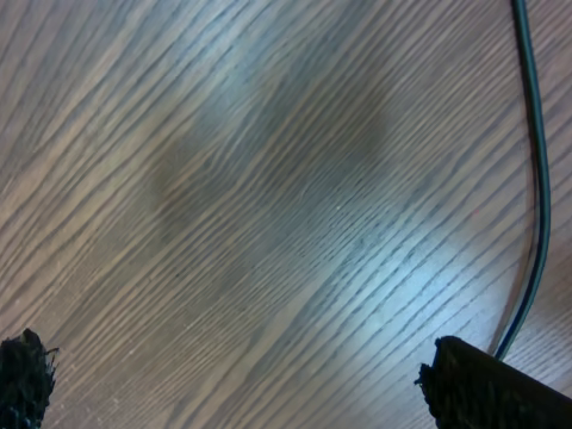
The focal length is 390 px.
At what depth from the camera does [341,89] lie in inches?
7.68

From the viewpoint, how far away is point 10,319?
0.739 feet

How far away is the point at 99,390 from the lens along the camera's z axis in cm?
24.5

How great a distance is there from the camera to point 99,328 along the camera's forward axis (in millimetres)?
230

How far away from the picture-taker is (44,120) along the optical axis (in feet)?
0.62

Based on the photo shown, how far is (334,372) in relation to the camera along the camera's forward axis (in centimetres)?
24.8

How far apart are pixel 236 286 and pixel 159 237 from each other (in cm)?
5.3

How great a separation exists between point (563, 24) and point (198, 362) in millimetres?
264

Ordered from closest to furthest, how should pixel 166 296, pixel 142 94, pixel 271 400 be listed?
pixel 142 94, pixel 166 296, pixel 271 400

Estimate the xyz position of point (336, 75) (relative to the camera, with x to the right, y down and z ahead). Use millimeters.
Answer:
(24, -68, 193)

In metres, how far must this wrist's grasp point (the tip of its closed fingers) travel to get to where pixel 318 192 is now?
0.13

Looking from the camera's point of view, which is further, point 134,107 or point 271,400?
point 271,400

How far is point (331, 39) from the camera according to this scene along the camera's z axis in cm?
18.7

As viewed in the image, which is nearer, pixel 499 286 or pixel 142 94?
pixel 142 94

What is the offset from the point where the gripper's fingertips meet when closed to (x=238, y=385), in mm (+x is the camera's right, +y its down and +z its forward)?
(-21, 76, 154)

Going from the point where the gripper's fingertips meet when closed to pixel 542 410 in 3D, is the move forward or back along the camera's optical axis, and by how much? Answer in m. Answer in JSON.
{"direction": "back", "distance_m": 0.028}

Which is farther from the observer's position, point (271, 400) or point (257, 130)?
point (271, 400)

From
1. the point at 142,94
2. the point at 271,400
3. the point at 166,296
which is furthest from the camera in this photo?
the point at 271,400

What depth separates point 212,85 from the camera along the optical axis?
19.0 cm

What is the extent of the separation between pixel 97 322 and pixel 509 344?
0.25m

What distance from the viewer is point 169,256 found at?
0.22m

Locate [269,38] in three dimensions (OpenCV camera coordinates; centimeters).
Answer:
(-0.8, -8.5, 18.5)

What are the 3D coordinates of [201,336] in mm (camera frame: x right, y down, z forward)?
(-52, 76, 236)

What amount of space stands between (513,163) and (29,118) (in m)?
0.25

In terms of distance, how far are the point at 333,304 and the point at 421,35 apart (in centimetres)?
15.0

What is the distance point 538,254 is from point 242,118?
7.05 inches

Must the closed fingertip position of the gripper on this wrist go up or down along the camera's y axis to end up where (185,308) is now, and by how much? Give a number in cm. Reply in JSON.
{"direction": "down", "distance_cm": 2.2}
